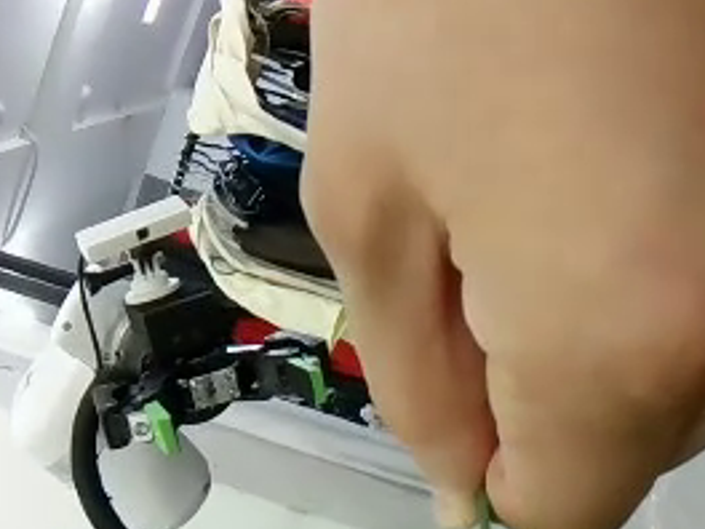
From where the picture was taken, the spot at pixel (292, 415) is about 222.4cm away.
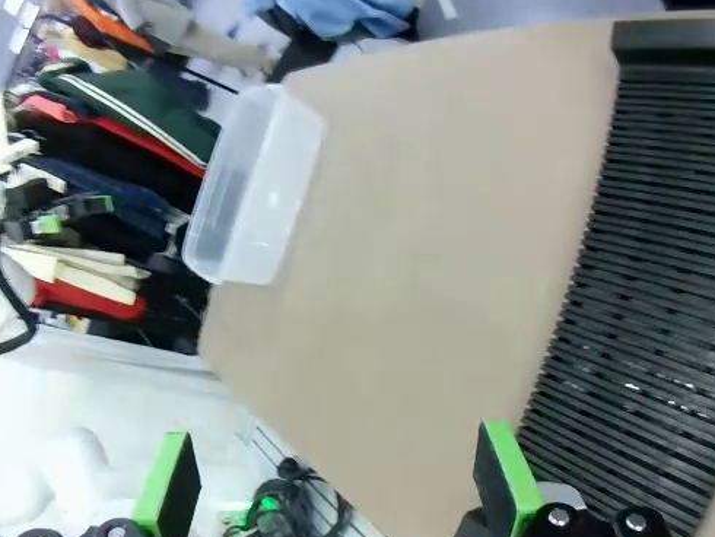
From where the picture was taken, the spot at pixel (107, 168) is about 172.5cm away.
